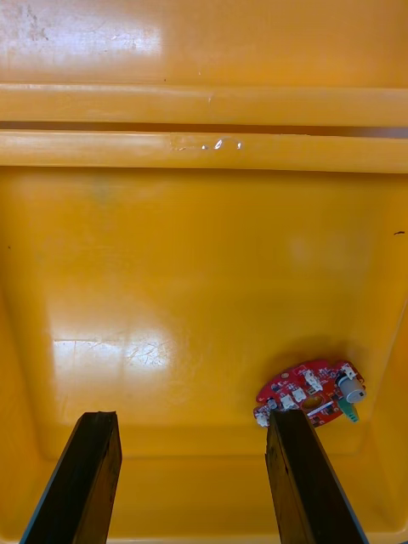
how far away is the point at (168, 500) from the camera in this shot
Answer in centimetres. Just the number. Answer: 28.6
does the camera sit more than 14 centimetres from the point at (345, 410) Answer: yes
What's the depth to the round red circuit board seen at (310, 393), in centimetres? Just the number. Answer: 27.0
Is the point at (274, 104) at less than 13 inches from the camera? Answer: yes
